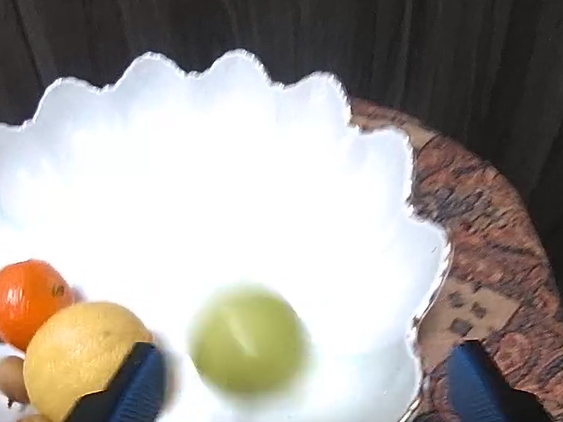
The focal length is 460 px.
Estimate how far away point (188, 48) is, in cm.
46.9
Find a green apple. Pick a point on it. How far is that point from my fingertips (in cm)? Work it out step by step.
Where the fingertips would meet: pixel (310, 351), depth ≈ 12.9 cm
Green apple: pixel (247, 344), depth ≈ 18.1 cm
Forward = object depth − fingertip depth = 18.1 − 12.9 = 5.2 cm
Right of the fingertips ≈ -2.5 cm
Down from the fingertips ≈ 1.2 cm
Total distance = √(forward² + right² + down²) = √(5.2² + (-2.5)² + 1.2²) = 5.9 cm
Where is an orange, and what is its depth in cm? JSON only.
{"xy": [32, 298], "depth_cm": 18.2}
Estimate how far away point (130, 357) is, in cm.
10.1
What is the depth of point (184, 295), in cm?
23.4
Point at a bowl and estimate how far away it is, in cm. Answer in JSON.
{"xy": [180, 172], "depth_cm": 27.8}
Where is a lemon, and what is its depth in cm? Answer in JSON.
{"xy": [86, 355], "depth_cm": 15.2}
